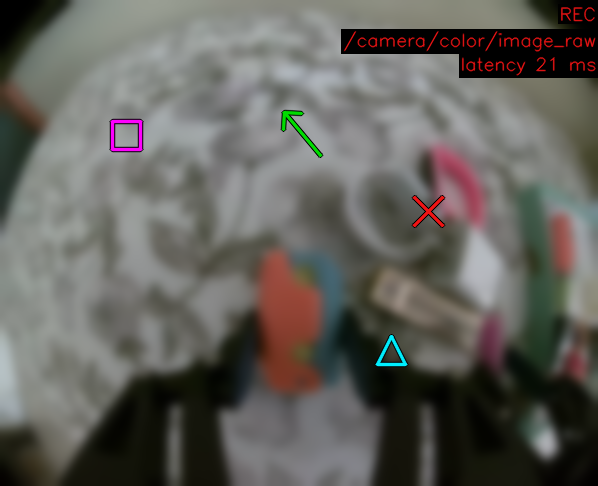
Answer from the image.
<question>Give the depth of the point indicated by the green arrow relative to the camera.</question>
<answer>Approximately 15.3 cm.</answer>
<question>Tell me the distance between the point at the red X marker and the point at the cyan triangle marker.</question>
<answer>Around 8.1 cm, point to point.</answer>
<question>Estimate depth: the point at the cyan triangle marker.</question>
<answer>I'd estimate 11.8 cm.</answer>
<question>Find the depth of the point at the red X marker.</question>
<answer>10.4 cm.</answer>
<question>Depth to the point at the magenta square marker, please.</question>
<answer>15.4 cm or so.</answer>
